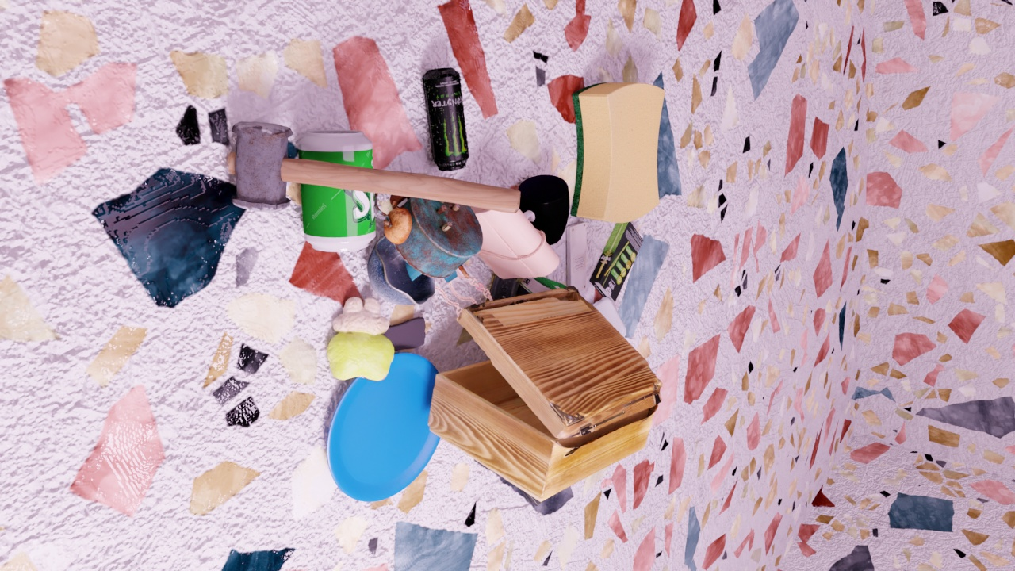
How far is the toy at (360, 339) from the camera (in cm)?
98.5
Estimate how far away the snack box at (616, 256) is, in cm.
146.9
